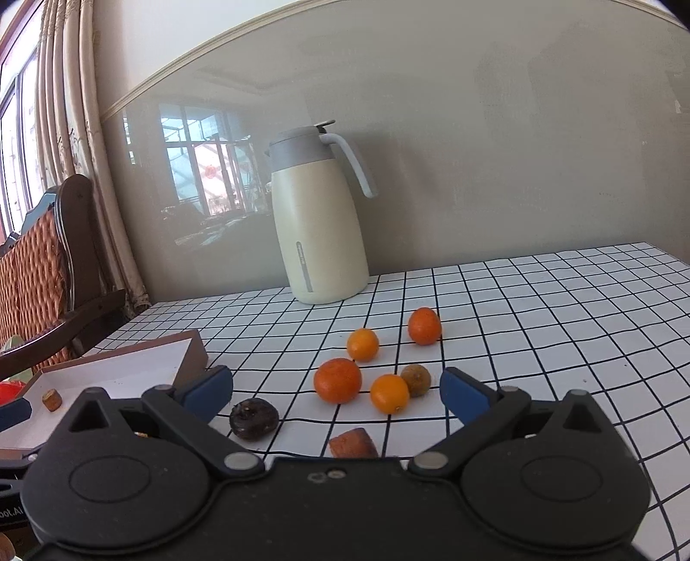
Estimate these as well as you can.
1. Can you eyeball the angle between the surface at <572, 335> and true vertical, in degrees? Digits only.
90
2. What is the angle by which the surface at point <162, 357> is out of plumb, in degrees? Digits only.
8
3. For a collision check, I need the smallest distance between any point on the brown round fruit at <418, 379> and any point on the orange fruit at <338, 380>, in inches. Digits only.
1.4
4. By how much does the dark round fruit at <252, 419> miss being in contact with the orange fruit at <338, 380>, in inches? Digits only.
1.5
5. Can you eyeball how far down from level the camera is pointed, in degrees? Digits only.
19
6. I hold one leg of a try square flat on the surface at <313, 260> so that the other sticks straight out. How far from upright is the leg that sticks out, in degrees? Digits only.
86
